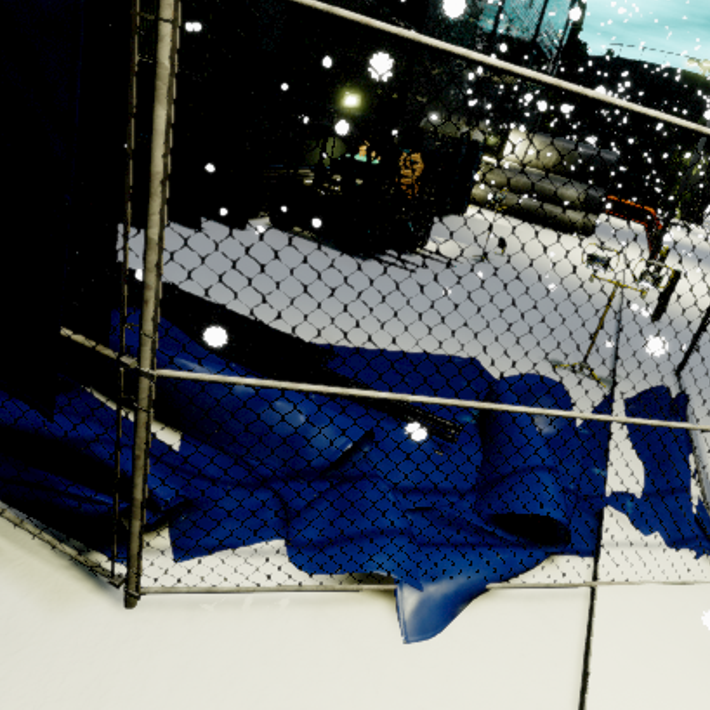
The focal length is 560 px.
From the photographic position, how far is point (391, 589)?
3517 mm

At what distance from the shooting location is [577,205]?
75.9 ft

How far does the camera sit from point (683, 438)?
19.6 ft

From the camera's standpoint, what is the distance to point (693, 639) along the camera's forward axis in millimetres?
3580

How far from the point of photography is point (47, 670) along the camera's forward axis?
2848mm

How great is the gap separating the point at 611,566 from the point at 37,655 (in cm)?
378

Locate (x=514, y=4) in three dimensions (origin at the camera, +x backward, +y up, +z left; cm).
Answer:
(-2445, 1544, -716)

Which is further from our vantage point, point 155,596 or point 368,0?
point 368,0

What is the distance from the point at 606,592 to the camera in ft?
12.6

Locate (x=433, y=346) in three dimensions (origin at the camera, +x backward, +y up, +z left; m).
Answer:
(-7.98, 0.11, -1.16)

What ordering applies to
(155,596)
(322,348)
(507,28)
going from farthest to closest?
(507,28) > (322,348) > (155,596)

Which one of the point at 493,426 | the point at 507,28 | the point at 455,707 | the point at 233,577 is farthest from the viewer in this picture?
the point at 507,28

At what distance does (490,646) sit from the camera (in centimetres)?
342

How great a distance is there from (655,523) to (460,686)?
8.73 feet

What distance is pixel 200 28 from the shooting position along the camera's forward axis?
33.7ft

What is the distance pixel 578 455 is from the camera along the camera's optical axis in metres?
5.58

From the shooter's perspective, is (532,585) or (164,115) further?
(532,585)

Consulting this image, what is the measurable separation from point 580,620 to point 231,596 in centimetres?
240

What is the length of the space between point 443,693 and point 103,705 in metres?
1.77

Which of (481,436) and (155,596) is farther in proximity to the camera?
(481,436)

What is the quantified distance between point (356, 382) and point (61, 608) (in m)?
3.51

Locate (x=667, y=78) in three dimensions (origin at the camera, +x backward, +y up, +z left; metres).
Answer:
(-48.35, 24.72, -28.23)

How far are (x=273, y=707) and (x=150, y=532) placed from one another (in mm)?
1460
